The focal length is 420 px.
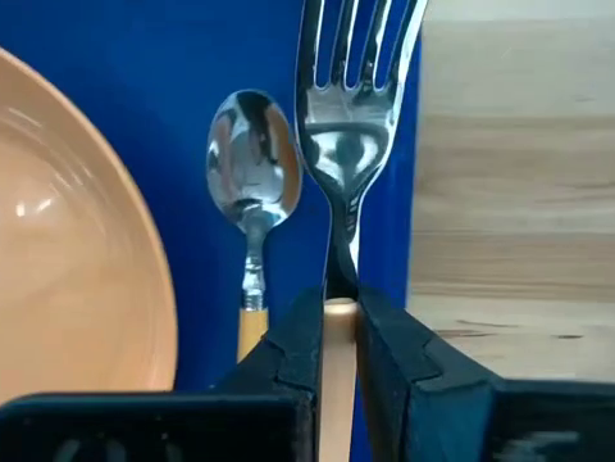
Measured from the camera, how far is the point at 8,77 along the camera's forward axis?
0.163 metres

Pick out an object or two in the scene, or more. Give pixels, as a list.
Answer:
- fork (355, 77)

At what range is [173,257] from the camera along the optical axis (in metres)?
0.208

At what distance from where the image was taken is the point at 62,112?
162mm

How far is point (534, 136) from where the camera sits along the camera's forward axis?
18.3 centimetres

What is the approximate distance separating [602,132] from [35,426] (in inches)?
8.54

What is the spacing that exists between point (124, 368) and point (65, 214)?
84mm

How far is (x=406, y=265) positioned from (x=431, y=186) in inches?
1.51

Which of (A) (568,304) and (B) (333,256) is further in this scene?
(A) (568,304)

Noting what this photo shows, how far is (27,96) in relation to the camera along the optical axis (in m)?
0.167

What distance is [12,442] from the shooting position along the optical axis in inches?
1.36

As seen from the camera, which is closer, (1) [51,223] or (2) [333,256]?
(2) [333,256]

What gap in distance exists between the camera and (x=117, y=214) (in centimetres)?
19.0

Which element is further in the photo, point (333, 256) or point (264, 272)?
point (264, 272)

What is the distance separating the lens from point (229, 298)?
0.691 ft

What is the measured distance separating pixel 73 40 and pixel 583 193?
0.791 ft

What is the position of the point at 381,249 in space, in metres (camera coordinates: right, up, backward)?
(0.032, -0.008, -0.181)

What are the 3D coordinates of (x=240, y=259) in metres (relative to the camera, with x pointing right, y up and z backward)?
(-0.033, -0.014, -0.205)
